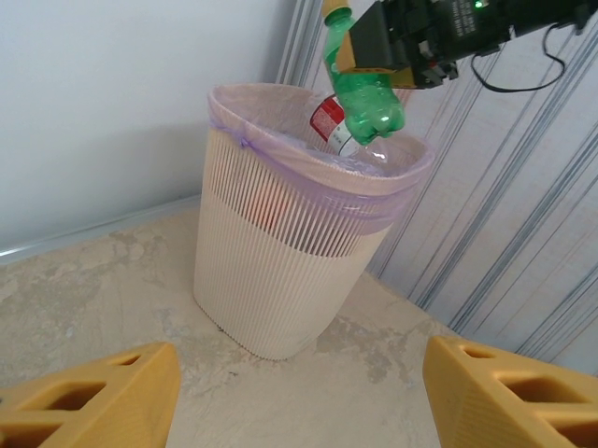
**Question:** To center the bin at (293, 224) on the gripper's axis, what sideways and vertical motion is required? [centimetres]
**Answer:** Move 0.4 centimetres to the left and 8.6 centimetres down.

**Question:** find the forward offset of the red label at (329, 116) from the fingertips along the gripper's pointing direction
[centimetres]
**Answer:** Looks like 44.0 centimetres.

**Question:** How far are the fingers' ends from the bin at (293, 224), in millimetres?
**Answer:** Looks like 263 millimetres.

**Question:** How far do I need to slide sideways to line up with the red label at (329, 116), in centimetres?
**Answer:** Maybe 4.2 centimetres to the right.

